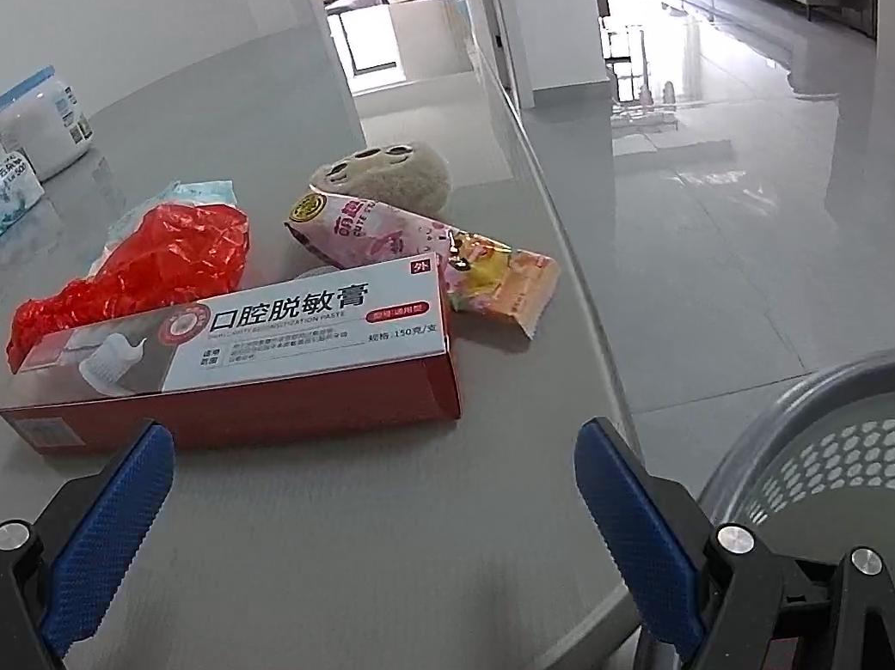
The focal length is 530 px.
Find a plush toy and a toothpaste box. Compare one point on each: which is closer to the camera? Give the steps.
Plush toy: at (407, 174), depth ≈ 25.0 cm
Toothpaste box: at (350, 350), depth ≈ 16.6 cm
Depths: 16.6 < 25.0
Closer to the camera: toothpaste box
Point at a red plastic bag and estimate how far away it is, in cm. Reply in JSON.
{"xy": [187, 252], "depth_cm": 24.5}
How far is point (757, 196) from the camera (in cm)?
132.7
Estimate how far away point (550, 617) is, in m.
0.118
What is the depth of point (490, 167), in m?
0.314
